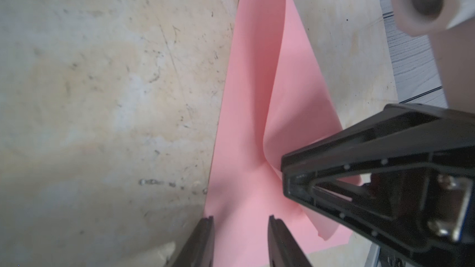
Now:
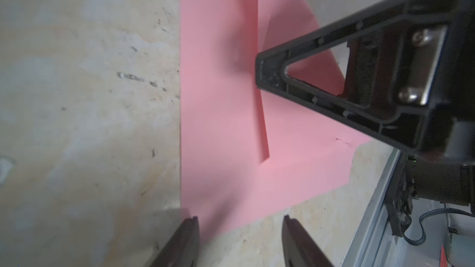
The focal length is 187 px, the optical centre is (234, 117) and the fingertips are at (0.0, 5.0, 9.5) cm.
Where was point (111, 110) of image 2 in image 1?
[129, 223]
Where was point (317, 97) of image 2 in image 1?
[344, 213]
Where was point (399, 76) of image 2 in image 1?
[427, 205]
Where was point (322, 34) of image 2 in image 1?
[348, 161]
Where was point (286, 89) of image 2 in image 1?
[313, 203]
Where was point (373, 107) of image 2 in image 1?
[399, 223]
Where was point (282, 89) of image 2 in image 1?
[309, 203]
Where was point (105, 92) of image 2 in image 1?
[125, 204]
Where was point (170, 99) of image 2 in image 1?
[187, 197]
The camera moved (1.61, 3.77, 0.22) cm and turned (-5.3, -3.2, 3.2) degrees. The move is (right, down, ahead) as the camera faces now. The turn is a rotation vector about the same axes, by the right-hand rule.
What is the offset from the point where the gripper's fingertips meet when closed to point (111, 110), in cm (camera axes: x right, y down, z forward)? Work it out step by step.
Same point in image 1: (129, 223)
Lens distortion: small
Without the rotation = (129, 223) rotated by (5.3, 3.2, -3.2) degrees = (152, 204)
Disparity in y = 204 - 110 = 94 px
Pixels from centre = 204 - 117 = 87 px
Depth = (focal length * move down - pixels from centre * move ahead) / disparity = (187 * 3.77 - 87 * 0.22) / 94 = (704.99 - 19.14) / 94 = 685.85 / 94 = 7.3 cm
Right of the camera = (x - centre x) * depth / focal length = (111 - 234) * 7.3 / 187 = -4.8 cm
Down from the camera = (y - centre y) * depth / focal length = (110 - 117) * 7.3 / 187 = -0.3 cm
From the fingertips = (right, down, depth) - fingertips = (-4.8, -0.3, 7.3) - (0.0, 5.0, 9.5) = (-4.8, -5.3, -2.2) cm
Would closing now pinch that exact spot? no
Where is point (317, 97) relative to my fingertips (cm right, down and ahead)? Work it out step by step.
Same point in image 1: (344, 213)
Lens distortion: small, but non-square pixels can throw off triangulation
Depth by eye ~ 9.3 cm
Right of the camera = (x - centre x) * depth / focal length = (317 - 234) * 9.3 / 187 = 4.1 cm
Down from the camera = (y - centre y) * depth / focal length = (97 - 117) * 9.3 / 187 = -1.0 cm
From the fingertips = (right, down, depth) - fingertips = (4.1, -1.0, 9.3) - (0.0, 5.0, 9.5) = (4.1, -6.0, -0.2) cm
Would closing now pinch that exact spot? no
